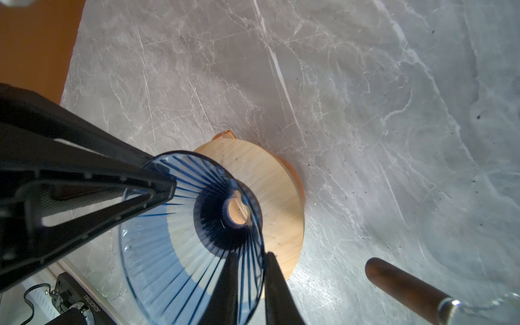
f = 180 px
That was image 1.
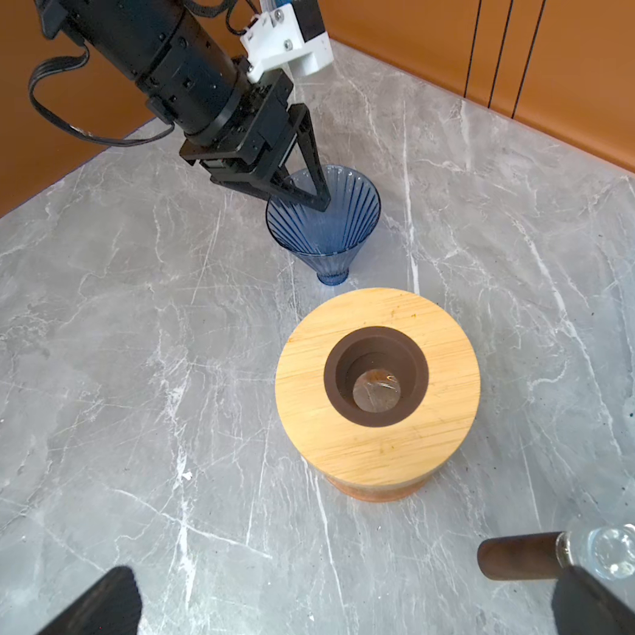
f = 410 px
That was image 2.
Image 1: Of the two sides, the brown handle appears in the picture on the right.
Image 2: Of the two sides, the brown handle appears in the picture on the right.
